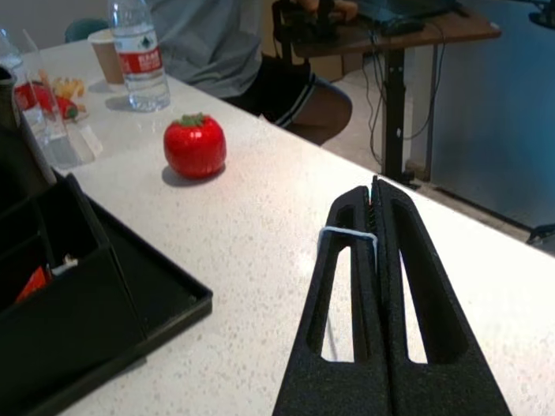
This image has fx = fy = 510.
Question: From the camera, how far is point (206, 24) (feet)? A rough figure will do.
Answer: 4 feet

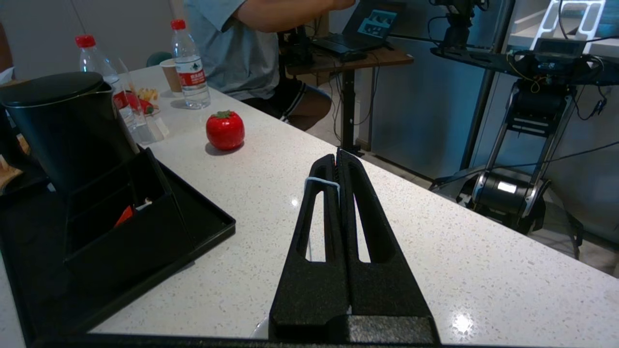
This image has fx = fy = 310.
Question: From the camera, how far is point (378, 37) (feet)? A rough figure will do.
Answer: 5 feet

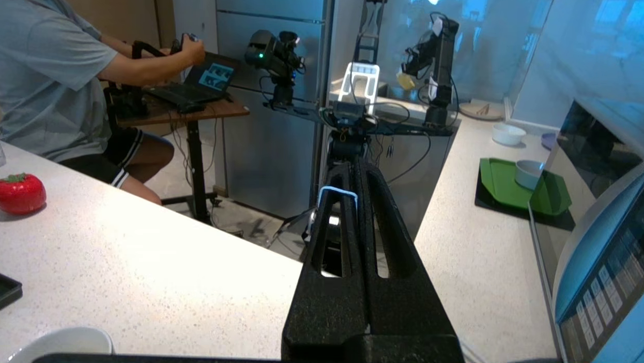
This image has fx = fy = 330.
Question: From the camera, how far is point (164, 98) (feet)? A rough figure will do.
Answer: 5 feet

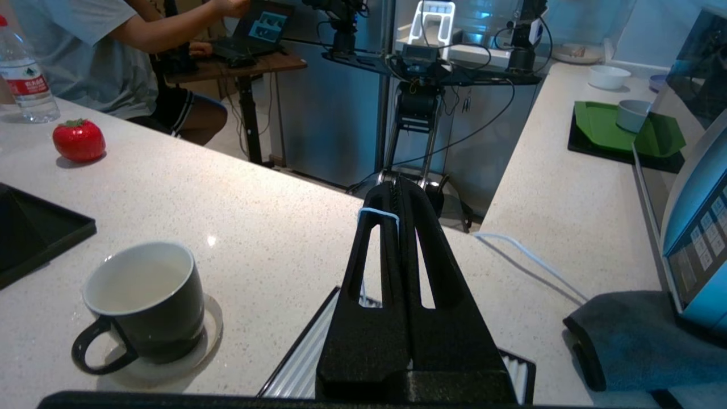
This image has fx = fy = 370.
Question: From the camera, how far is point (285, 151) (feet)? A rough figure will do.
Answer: 7 feet

